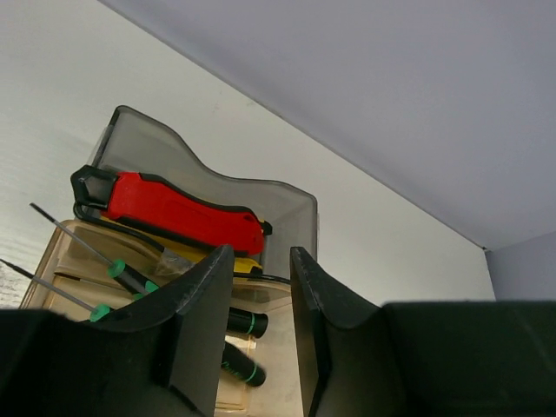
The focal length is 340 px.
> Give the 3D distance separating point (109, 196) and the red-handled cutter @ (178, 208).
They're about 4.1 centimeters apart.
> please estimate depth for the red-handled cutter @ (178, 208)
It's 20.4 centimeters away.
> how far away is point (314, 294) from the camera in this shot
About 9.0 centimeters from the camera.
> From the camera's point of view, which is nearer: point (517, 122) or point (476, 241)?
Point (517, 122) is the nearer one.
> Estimate the distance that separates point (314, 294) and point (476, 241).
Around 65.8 centimeters, point to point.
> Checking: how far is point (109, 196) from my camera right now?
17.4 centimeters or so.
> What is the direct line distance between point (427, 221) and point (517, 122)?
roughly 17.8 centimeters
> How much distance lies between point (161, 23) and point (250, 385), point to point?
The distance is about 35.1 centimeters.
